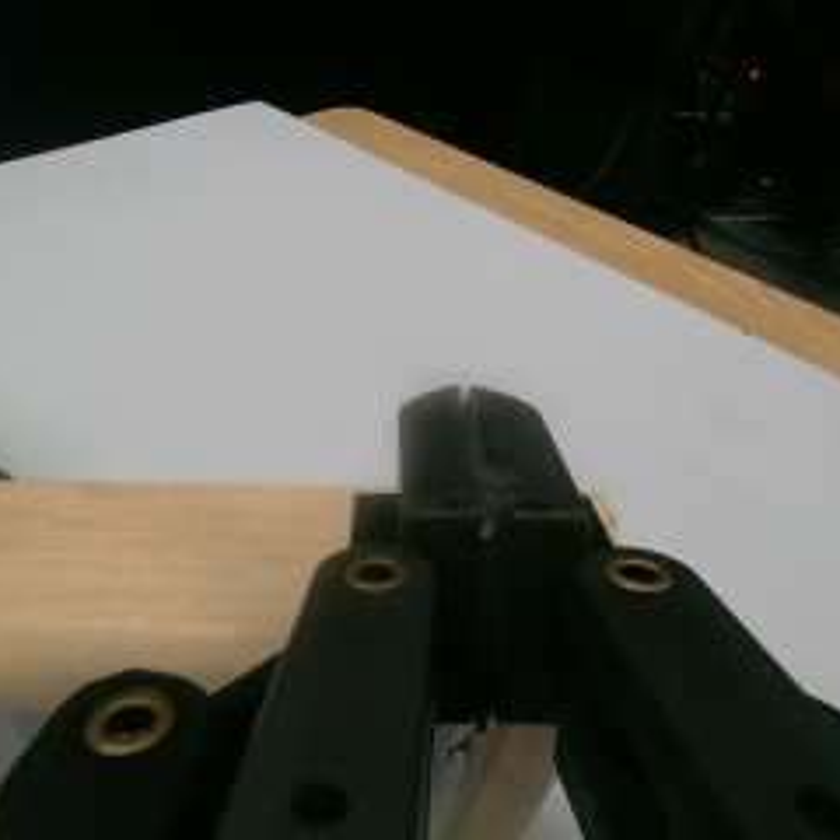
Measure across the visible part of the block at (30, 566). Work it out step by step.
Actual size: about 3.1 cm
Opposite edges: (27, 709), (33, 485)
Apparent size = sqrt((33 - 27)^2 + (709 - 485)^2) = 224 px
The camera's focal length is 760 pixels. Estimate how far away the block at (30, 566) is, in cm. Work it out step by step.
Depth = focal length * actual size / apparent size = 760 * 3.1 / 224 = 10.5 cm
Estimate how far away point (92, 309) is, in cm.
36.1
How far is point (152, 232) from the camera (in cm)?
42.1
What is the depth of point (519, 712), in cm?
8.1
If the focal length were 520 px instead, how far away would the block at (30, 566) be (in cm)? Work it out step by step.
Depth = focal length * actual size / apparent size = 520 * 3.1 / 224 = 7.2 cm
